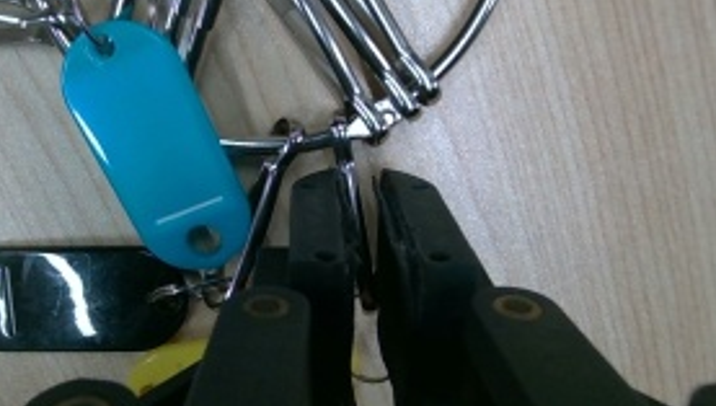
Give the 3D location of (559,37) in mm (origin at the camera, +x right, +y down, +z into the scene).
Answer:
(39, -32, 110)

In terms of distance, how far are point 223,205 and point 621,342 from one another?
91 millimetres

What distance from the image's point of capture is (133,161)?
0.308ft

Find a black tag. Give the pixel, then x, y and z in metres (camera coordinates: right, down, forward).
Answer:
(55, 298), at (-0.059, 0.019, 0.106)

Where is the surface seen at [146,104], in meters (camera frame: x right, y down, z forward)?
(-0.036, -0.017, 0.091)

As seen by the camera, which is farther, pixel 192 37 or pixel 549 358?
pixel 192 37

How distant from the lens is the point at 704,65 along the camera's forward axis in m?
0.12

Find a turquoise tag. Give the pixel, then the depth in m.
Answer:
[151,148], 0.094 m

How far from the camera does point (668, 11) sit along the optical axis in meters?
0.11

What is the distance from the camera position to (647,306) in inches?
4.98

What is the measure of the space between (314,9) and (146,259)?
0.188ft

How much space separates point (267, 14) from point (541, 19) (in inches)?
2.05

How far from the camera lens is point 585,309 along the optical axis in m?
0.12

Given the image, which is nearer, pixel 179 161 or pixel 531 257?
pixel 179 161

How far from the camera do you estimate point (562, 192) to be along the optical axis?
0.12m

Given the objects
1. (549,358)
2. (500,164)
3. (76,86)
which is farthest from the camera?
(500,164)

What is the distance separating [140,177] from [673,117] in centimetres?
10.4

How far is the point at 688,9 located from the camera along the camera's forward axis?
0.367 feet

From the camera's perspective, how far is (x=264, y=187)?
0.341 ft

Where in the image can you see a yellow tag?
(166, 363)
